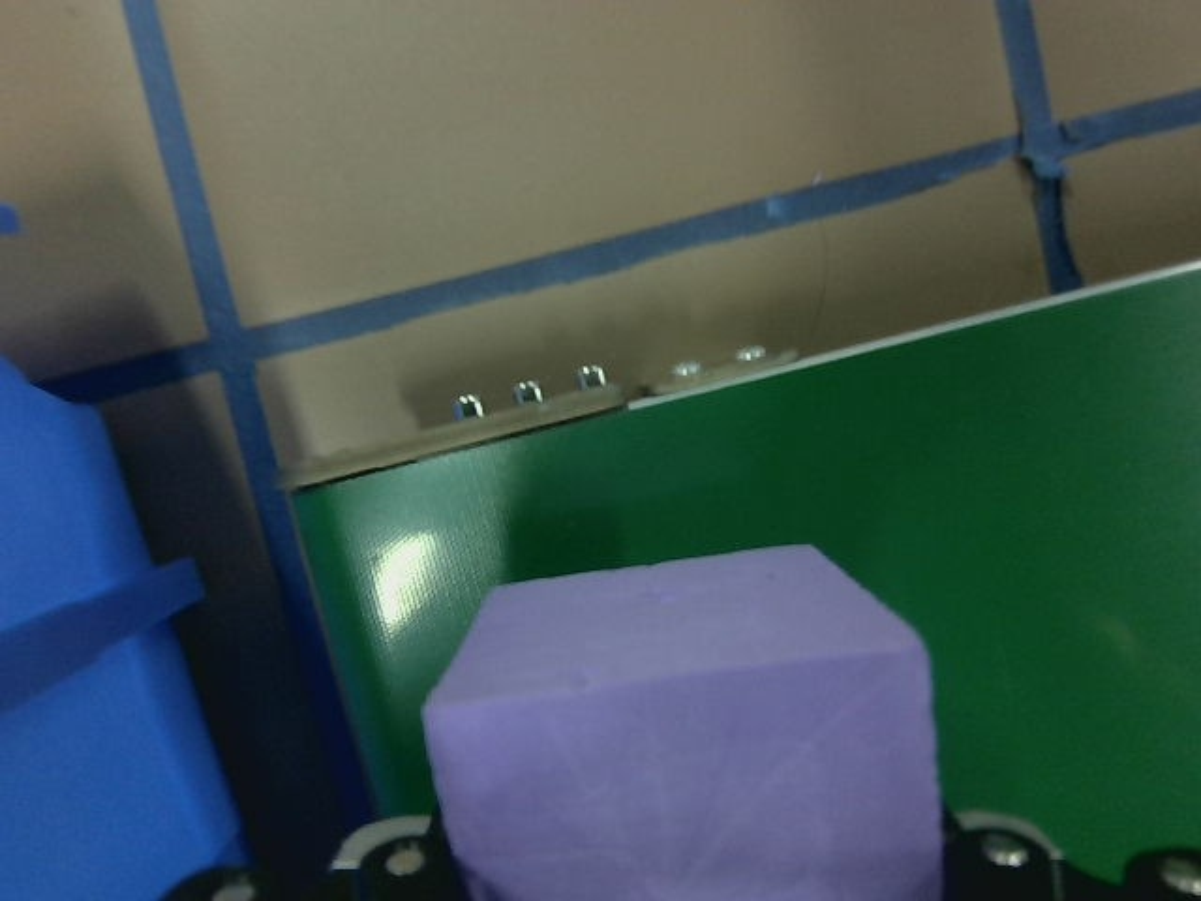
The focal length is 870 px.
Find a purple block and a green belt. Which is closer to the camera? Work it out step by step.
Purple block: pixel (684, 742), depth ≈ 12.0 cm
Green belt: pixel (406, 573), depth ≈ 18.5 cm
Comparison: 12.0 < 18.5
Answer: purple block
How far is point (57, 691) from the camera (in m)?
0.214
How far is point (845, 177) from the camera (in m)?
0.248
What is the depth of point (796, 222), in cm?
25.0
